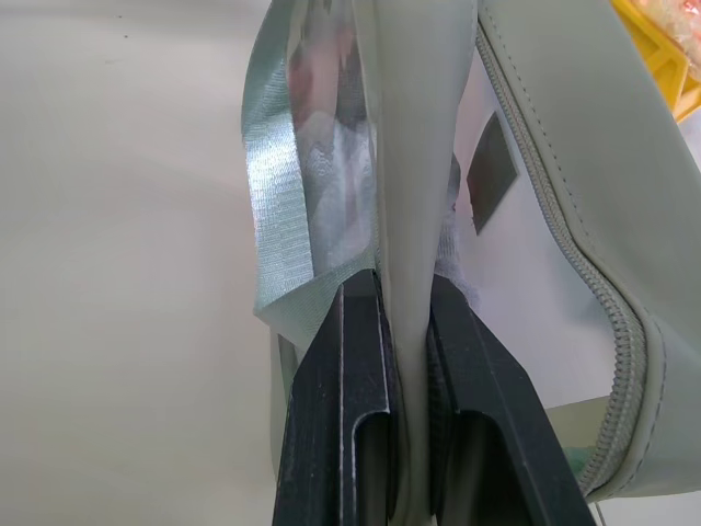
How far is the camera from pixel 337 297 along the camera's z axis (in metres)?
0.072

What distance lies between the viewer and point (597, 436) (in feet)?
0.238

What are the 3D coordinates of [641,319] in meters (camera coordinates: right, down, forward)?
(0.052, 0.010, 0.076)

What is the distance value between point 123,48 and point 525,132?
0.881ft

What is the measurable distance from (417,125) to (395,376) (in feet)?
0.133

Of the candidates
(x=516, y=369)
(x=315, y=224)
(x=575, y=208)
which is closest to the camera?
(x=516, y=369)

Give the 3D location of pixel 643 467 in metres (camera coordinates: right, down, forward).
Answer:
(0.048, 0.033, 0.069)

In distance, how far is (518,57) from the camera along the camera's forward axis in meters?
0.098

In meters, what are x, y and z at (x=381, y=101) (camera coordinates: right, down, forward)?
(0.006, -0.027, 0.072)

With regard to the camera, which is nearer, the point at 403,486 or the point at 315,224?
the point at 403,486

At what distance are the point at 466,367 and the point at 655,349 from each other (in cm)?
3.7

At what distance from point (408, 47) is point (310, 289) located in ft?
0.204

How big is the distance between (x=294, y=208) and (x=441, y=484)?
0.105 meters

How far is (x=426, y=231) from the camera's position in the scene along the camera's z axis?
2.80 inches

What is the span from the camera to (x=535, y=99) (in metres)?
0.097

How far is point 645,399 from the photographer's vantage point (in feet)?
0.226

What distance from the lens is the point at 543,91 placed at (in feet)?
0.319

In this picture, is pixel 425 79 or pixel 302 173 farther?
pixel 302 173

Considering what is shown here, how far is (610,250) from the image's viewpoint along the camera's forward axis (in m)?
0.088

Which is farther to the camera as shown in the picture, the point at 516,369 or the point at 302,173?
the point at 302,173

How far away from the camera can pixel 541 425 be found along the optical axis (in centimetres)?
5.6

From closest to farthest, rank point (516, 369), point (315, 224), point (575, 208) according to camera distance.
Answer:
1. point (516, 369)
2. point (575, 208)
3. point (315, 224)

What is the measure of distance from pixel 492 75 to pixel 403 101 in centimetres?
3.8
